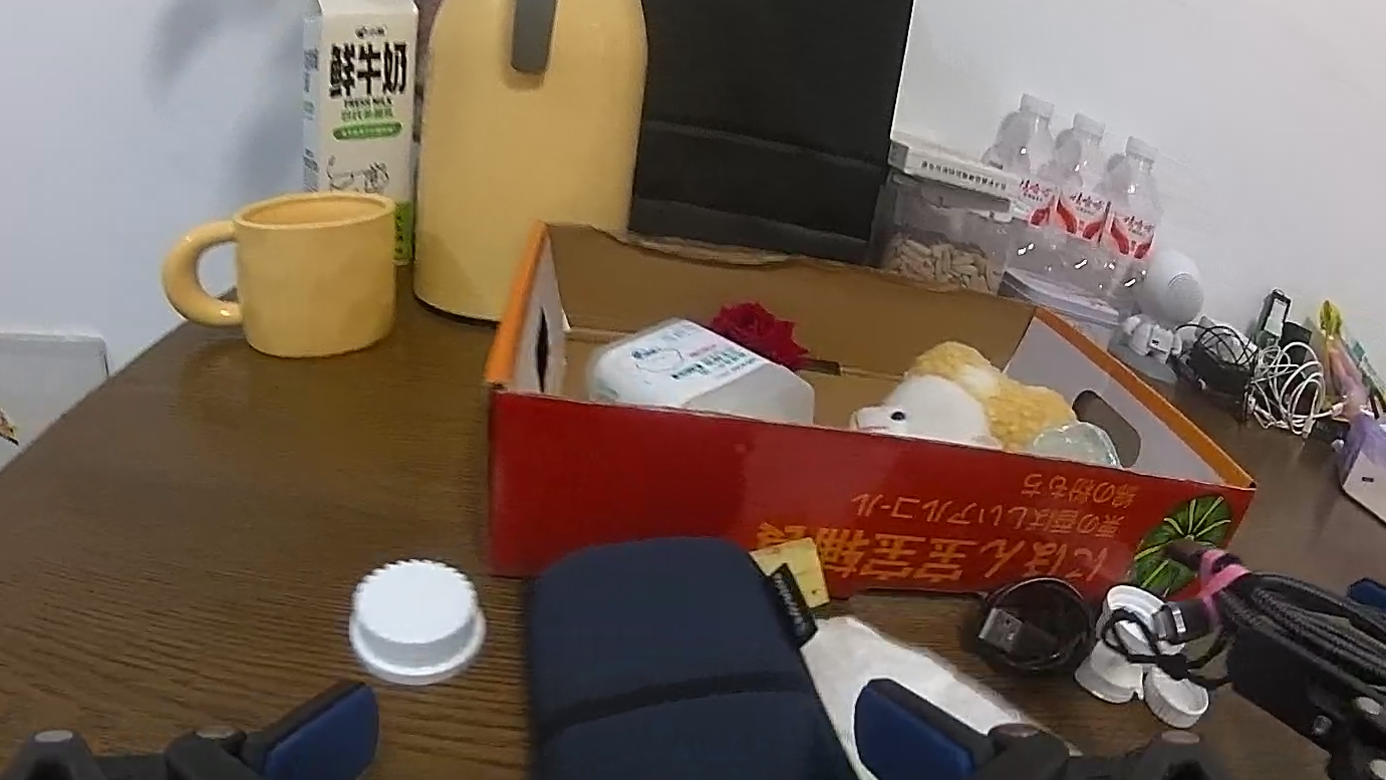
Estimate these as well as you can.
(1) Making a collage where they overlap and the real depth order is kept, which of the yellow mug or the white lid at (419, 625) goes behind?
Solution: the yellow mug
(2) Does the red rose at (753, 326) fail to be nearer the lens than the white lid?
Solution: yes
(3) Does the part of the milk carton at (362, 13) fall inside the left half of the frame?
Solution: yes
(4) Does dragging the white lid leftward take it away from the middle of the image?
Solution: yes
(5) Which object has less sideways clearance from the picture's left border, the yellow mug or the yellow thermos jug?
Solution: the yellow mug
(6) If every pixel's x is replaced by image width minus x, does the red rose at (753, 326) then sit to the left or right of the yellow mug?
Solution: left
